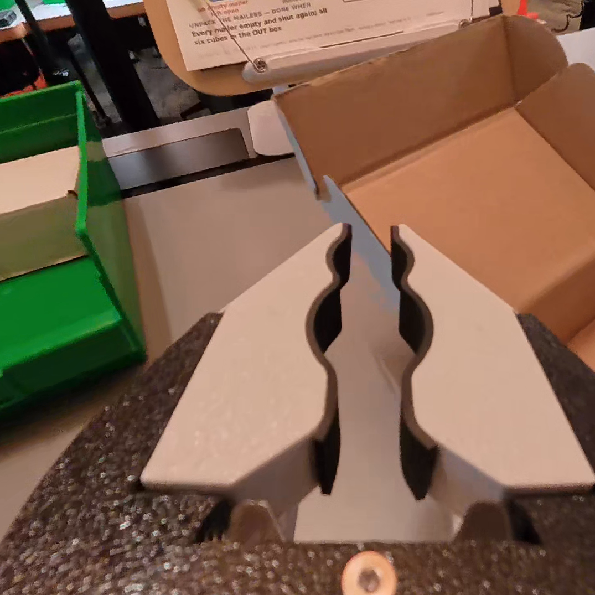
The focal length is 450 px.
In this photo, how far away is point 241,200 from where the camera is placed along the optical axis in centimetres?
43.4

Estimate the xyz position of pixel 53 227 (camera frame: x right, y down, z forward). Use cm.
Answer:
(-18.7, -5.7, 38.9)

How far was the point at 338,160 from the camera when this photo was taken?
0.21m

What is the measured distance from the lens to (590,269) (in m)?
0.20

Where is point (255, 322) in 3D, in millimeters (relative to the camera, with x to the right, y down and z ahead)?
(-8, 5, 97)

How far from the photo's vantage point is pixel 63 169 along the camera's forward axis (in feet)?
1.37

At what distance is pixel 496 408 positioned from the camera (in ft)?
0.23

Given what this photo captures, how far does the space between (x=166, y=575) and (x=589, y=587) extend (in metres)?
0.05

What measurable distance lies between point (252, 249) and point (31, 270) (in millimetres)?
181

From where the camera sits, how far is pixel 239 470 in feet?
0.23

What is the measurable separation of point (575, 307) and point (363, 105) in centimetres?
15.2

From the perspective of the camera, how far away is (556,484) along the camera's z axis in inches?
2.36

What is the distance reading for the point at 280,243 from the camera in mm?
374

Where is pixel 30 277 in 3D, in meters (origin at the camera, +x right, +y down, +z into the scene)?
(-0.211, -0.018, 0.404)

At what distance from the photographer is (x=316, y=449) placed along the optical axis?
2.83 inches
